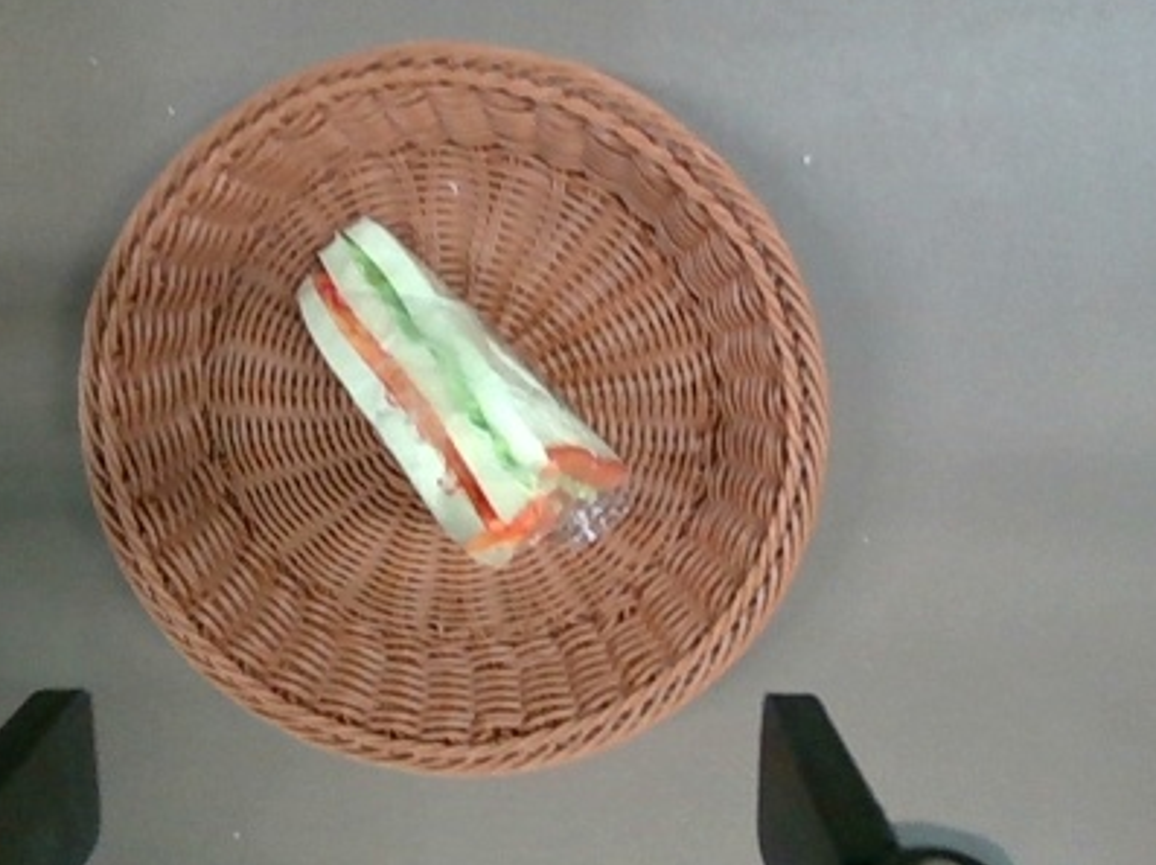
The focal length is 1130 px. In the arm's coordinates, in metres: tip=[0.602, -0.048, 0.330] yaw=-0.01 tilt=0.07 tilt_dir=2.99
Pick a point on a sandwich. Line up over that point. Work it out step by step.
Sandwich: pixel (458, 397)
Spot straight below the gripper: (528, 393)
Error right in the picture ≈ -0.023 m
Error up in the picture ≈ 0.000 m
Picture right, in the arm's axes = (cos(yaw), sin(yaw)) = (cos(-0.01), sin(-0.01)) = (1.000, -0.010)
Picture up, in the arm's axes = (-sin(yaw), cos(yaw)) = (0.010, 1.000)
Move = error right · picture right + error up · picture up = -0.023 · (1.000, -0.010) + 0.000 · (0.010, 1.000) = (-0.023, 0.000) m
Goal = tip + move = (0.602, -0.048) + (-0.023, 0.000) = (0.579, -0.048) m
Distance to move = √((-0.023)² + 0.000²) = 0.023 m
Lined up before the move (within 0.02 m)? 0.023 ≥ 0.02, so no
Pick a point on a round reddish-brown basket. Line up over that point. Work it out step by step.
Round reddish-brown basket: pixel (222, 595)
Spot straight below the gripper: (528, 393)
Error right in the picture ≈ -0.135 m
Error up in the picture ≈ -0.100 m
Picture right, in the arm's axes = (cos(yaw), sin(yaw)) = (cos(-0.01), sin(-0.01)) = (1.000, -0.010)
Picture up, in the arm's axes = (-sin(yaw), cos(yaw)) = (0.010, 1.000)
Move = error right · picture right + error up · picture up = -0.135 · (1.000, -0.010) + (-0.100) · (0.010, 1.000) = (-0.136, -0.099) m
Goal = tip + move = (0.602, -0.048) + (-0.136, -0.099) = (0.466, -0.147) m
Distance to move = √((-0.136)² + (-0.099)²) = 0.168 m
Lined up before the move (within 0.02 m)? 0.168 ≥ 0.02, so no
